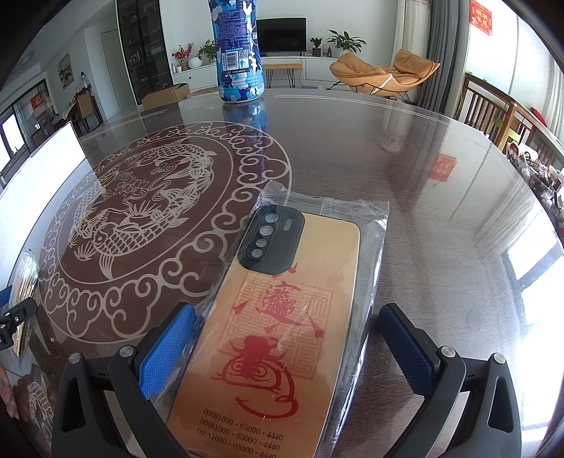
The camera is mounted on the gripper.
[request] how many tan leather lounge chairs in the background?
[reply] just one
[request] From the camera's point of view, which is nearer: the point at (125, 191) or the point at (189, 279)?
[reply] point at (189, 279)
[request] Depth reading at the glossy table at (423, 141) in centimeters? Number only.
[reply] 25.0
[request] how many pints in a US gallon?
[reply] 8 pints
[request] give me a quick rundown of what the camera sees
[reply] A clear plastic packet holding a tan item with red Chinese-style artwork lies on a shiny dark table, between the gripper's fingers. A blue can or bottle stands further back on the table, near a large ornate circular pattern. Behind it is a bright room with a tan leather lounge chair, a TV and some plants.
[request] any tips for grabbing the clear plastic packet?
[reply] Close gently on both sides of the item inside, since the loose plastic film can slip or crumple.
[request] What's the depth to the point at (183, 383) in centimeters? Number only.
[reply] 8.1
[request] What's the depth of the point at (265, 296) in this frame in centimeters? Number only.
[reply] 11.0
